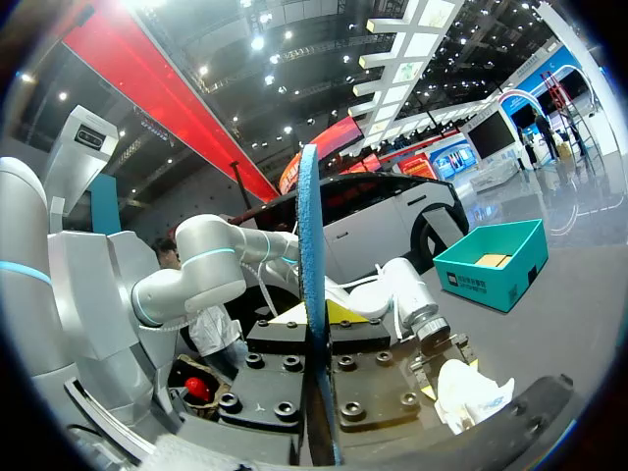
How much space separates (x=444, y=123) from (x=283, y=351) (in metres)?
10.439

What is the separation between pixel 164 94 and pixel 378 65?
250.85 inches

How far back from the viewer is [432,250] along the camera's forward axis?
8.855 ft

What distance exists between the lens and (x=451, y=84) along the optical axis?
6263mm

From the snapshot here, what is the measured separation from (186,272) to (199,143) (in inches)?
250.87

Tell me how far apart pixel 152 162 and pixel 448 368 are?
25.331 ft

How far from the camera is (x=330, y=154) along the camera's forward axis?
717.9 cm

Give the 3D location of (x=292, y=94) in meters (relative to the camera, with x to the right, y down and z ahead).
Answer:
(-0.821, -4.206, 5.683)

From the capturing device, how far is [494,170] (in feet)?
13.252

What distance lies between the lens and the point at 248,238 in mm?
491

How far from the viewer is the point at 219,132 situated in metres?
5.343

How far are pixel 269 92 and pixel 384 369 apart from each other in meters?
6.815

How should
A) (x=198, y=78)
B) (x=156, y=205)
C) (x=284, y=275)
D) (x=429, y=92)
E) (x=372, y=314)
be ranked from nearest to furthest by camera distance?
(x=372, y=314), (x=284, y=275), (x=198, y=78), (x=156, y=205), (x=429, y=92)

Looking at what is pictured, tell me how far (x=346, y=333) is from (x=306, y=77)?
692.9 centimetres

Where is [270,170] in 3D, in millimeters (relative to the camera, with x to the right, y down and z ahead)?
(-1892, -2196, 7824)

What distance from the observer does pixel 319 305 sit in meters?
0.086

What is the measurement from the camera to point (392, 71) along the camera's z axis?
542.7 cm

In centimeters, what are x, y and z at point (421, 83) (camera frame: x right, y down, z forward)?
(423.3, -586.1, 632.6)

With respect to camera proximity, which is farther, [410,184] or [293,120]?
[293,120]

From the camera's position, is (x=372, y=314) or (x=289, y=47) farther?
(x=289, y=47)

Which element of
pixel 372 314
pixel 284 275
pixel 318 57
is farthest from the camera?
pixel 318 57

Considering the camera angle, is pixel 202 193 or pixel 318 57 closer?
pixel 318 57

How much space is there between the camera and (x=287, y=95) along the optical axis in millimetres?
5641
